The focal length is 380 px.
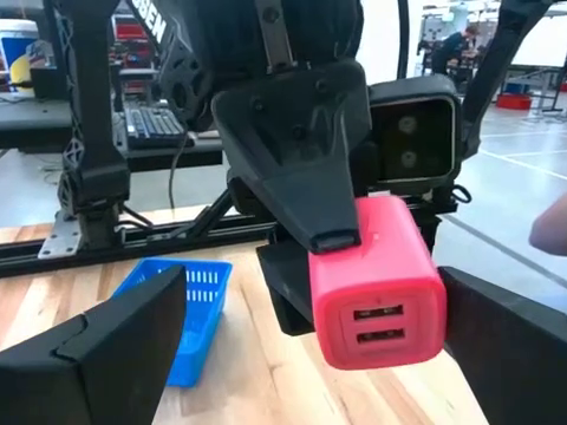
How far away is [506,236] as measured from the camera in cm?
244.7

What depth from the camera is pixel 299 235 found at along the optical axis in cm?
10.4

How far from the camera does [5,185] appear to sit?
2.941 meters

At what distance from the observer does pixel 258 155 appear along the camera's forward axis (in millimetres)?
120

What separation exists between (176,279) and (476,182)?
12.111ft

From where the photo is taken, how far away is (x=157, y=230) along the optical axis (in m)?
0.605

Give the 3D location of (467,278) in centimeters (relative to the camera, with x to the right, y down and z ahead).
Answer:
(4.6, 1.6, 9.6)

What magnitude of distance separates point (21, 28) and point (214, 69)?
1280 mm

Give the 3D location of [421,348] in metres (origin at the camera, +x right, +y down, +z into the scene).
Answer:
(0.035, 0.034, 0.096)

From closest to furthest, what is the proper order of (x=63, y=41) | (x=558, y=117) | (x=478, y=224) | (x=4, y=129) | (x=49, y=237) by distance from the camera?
(x=63, y=41) → (x=49, y=237) → (x=4, y=129) → (x=478, y=224) → (x=558, y=117)

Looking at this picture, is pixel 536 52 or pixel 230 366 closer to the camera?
pixel 230 366

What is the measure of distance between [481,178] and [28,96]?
11.344 ft

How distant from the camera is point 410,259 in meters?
0.093

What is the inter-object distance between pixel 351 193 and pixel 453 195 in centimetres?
69.4

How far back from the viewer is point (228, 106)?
13.3 cm

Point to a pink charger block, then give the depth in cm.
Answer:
(379,283), 8.9 cm

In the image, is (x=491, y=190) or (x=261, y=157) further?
(x=491, y=190)

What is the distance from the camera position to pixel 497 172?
11.818 feet
